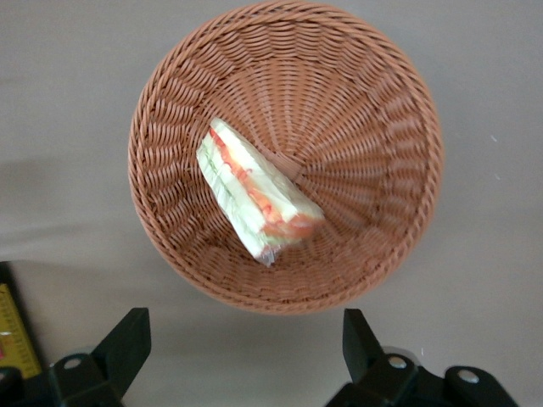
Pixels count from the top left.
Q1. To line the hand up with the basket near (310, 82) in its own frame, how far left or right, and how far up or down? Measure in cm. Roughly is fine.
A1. You'd move 5 centimeters to the right and 15 centimeters up.

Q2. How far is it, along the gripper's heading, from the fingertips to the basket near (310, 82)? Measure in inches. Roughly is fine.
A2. 7 inches along the approach axis.

